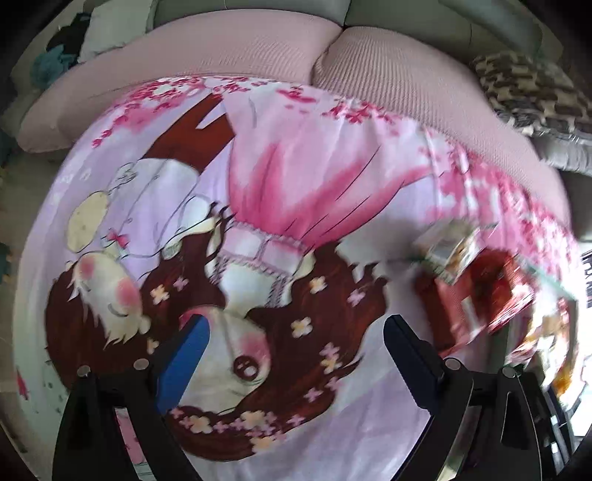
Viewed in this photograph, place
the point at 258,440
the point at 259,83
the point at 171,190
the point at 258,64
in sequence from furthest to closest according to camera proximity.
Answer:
the point at 258,64
the point at 259,83
the point at 171,190
the point at 258,440

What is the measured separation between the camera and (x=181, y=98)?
20.5 cm

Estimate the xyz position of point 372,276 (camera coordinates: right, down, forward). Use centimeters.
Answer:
(5.7, 1.6, 16.2)

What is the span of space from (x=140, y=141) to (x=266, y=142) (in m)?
0.140

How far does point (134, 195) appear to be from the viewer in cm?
15.7

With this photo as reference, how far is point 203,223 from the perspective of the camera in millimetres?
161

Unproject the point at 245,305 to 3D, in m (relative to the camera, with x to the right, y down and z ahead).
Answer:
(-0.034, 0.035, 0.151)

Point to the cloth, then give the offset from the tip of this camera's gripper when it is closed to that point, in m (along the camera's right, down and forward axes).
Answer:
(296, 184), offset (0.001, -0.091, 0.047)

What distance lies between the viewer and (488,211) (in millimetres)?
191

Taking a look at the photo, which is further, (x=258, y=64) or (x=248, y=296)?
(x=258, y=64)

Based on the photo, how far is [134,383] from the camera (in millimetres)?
52

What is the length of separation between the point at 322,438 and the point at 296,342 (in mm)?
80

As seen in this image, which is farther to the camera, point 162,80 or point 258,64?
point 258,64

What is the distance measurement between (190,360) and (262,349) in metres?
0.066

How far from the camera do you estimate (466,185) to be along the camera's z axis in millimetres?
199

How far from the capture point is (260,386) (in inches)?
5.33

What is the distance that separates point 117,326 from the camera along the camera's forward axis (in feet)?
0.438

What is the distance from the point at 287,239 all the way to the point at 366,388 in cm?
12.4
